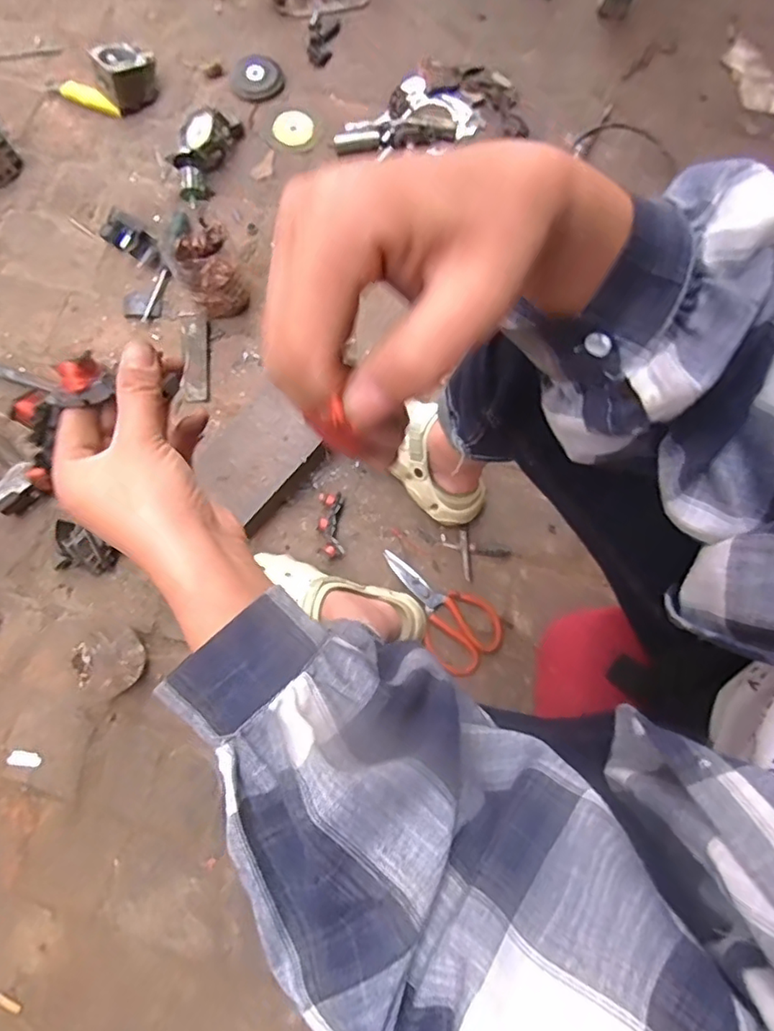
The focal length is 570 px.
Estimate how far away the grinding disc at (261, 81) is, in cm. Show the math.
Edges: (230, 78), (285, 78)
True size ≈ 9.1 cm
Size in the image = 285 - 230 = 55 px
Distance from the camera = focal length * true size / size in the image = 570 * 9.1 / 55 = 94.3 cm
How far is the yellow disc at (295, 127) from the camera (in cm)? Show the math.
Edges: (271, 129), (314, 129)
True size ≈ 7.1 cm
Size in the image = 314 - 271 = 43 px
Distance from the camera = focal length * true size / size in the image = 570 * 7.1 / 43 = 94.1 cm
